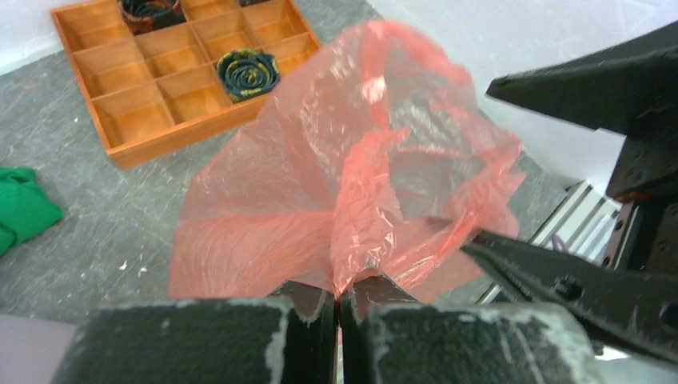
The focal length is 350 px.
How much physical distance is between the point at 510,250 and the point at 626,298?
0.043 metres

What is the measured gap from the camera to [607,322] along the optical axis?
0.106 m

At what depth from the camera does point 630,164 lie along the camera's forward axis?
169 mm

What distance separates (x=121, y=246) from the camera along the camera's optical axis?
444 millimetres

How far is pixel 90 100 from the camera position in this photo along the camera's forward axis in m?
0.456

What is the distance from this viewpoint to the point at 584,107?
7.01 inches

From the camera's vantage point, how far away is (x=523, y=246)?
140mm

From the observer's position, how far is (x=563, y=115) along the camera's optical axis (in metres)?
0.189

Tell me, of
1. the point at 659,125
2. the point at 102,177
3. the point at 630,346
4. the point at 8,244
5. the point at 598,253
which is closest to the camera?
the point at 630,346

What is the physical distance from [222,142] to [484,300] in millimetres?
452

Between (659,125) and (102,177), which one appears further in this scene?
(102,177)

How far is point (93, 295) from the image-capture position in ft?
1.377

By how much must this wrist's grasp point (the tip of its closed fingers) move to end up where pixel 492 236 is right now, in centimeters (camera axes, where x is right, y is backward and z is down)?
(6.7, -0.3, 0.1)

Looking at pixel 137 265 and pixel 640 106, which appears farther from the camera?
pixel 137 265

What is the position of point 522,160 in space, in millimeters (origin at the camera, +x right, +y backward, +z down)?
(311, -601, -57)

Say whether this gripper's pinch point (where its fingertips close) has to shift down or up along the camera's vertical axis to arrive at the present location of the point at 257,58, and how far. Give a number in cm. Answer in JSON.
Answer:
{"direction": "up", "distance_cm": 22.2}

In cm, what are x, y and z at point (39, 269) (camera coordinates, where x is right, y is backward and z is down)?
(-37.4, -42.0, 9.3)

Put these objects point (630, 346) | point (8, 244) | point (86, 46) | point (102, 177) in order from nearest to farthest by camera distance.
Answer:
point (630, 346) < point (8, 244) < point (102, 177) < point (86, 46)

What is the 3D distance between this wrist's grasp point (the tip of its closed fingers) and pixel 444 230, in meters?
0.051

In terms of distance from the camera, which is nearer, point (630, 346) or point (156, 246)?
point (630, 346)

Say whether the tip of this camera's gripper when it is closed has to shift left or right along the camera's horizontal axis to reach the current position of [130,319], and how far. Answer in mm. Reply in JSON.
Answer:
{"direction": "left", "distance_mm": 18}

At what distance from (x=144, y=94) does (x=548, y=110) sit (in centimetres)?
51.4

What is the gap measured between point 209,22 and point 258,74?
0.425 ft

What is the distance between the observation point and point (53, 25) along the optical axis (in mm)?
519

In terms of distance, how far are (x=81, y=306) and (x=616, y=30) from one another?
2.462 ft

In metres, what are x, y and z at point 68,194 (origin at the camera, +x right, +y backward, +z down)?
(-0.368, -0.456, 0.002)

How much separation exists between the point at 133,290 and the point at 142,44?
14.06 inches
